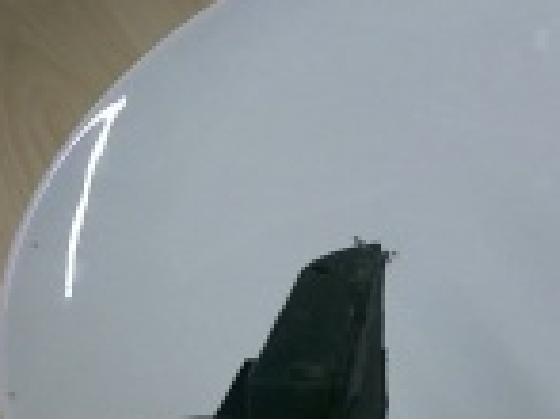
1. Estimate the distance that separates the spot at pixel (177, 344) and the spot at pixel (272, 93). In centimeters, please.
Roughly 8.3 centimeters in a straight line.
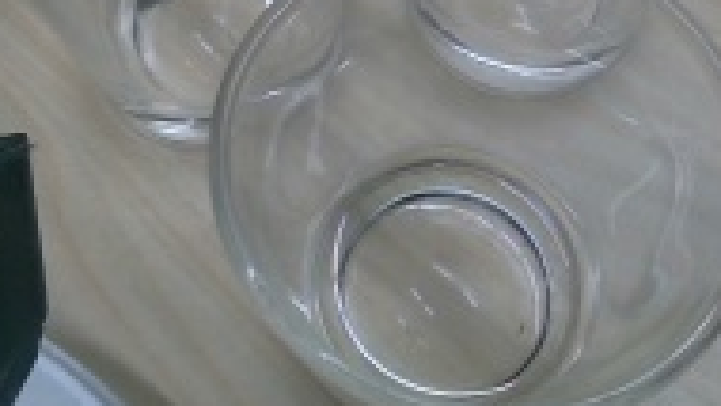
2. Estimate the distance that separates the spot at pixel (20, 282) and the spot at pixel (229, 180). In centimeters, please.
Roughly 3.5 centimeters in a straight line.
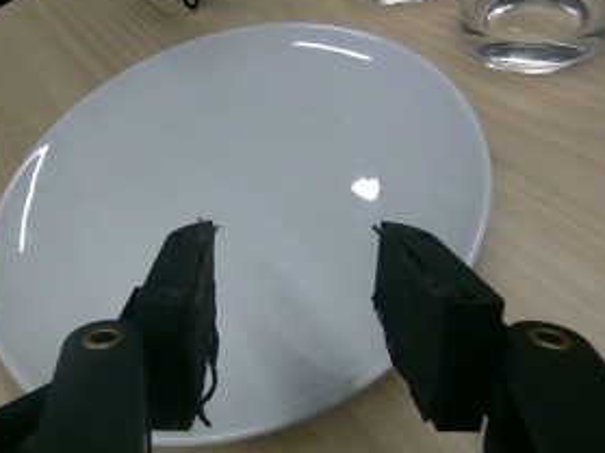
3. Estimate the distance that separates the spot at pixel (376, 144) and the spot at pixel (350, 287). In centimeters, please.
Roughly 6.7 centimeters in a straight line.
